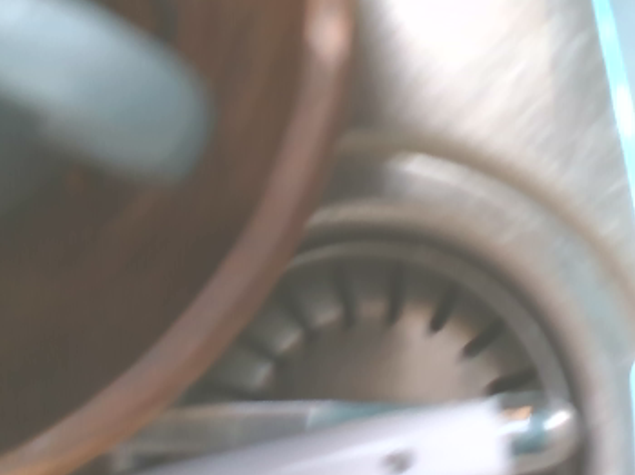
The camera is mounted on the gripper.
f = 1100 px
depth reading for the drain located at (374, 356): 0.220 m.
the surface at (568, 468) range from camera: 0.203 m.
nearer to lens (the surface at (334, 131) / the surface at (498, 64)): The surface at (334, 131).
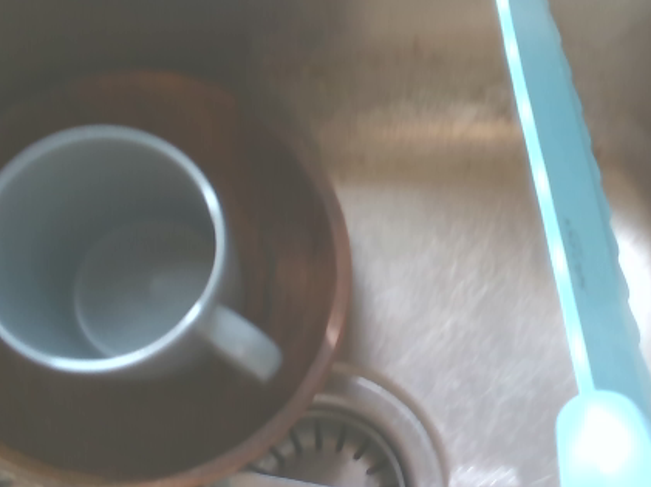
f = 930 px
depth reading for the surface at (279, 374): 0.379 m.
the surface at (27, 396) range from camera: 0.376 m.
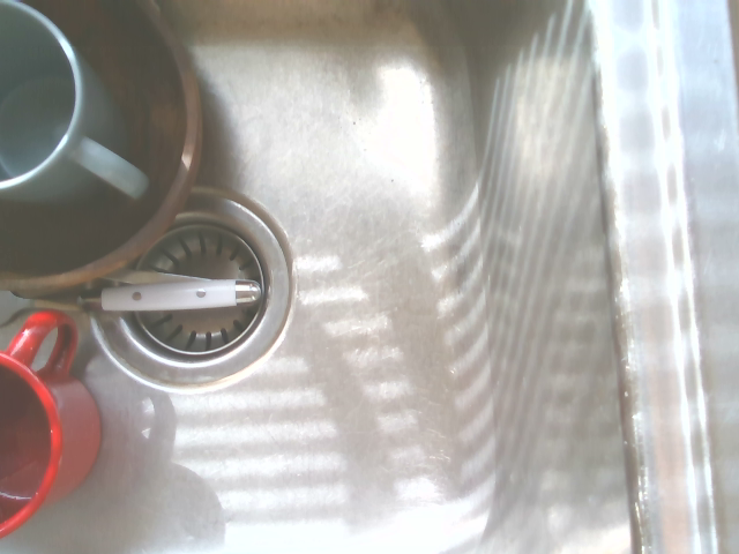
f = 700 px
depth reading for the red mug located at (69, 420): 0.363 m.
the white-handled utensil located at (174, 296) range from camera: 0.399 m.
